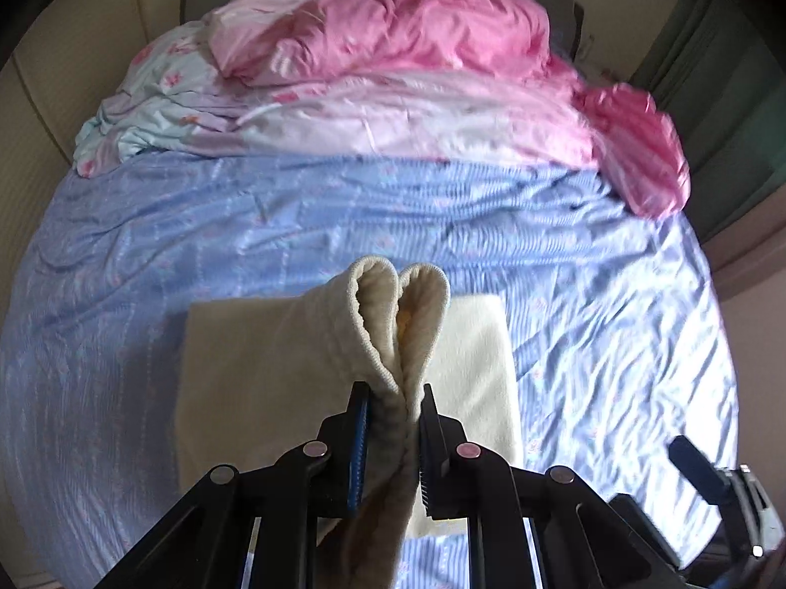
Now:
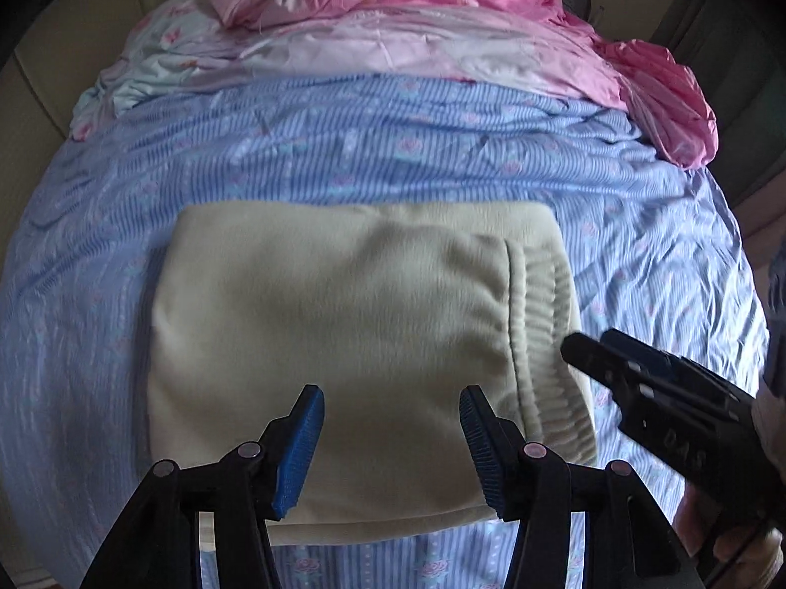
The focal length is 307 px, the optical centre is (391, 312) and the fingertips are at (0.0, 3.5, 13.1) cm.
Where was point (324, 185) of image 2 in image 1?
[314, 272]
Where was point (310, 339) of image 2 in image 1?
[299, 416]
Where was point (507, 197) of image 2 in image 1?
[465, 282]
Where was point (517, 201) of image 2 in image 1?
[470, 291]
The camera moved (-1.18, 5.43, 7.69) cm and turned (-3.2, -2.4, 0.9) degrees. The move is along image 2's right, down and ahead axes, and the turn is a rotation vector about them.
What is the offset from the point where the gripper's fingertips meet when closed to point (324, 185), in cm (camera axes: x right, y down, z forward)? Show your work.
Same point in image 1: (314, 272)
Lens distortion: too large to triangulate
Depth by eye ≈ 25.6 cm
Right of the camera ≈ -6.0 cm
Down from the camera ≈ -11.5 cm
Offset = (right, down, depth) − fingertips = (-6.0, -11.5, 25.6) − (0.0, 3.5, 13.1) = (-6.0, -15.0, 12.5) cm
Between the fingers? no
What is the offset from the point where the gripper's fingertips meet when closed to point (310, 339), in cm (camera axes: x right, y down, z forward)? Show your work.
Same point in image 1: (299, 416)
Lens distortion: too large to triangulate
Depth by eye ≈ 17.3 cm
Right of the camera = (x − centre x) × depth ÷ focal length = (310 − 391) × 17.3 ÷ 307 = -4.6 cm
Down from the camera = (y − centre y) × depth ÷ focal length = (339 − 312) × 17.3 ÷ 307 = 1.5 cm
Offset = (right, down, depth) − fingertips = (-4.6, 1.5, 17.3) − (0.0, 3.5, 13.1) = (-4.6, -2.0, 4.2) cm
Between the fingers? no
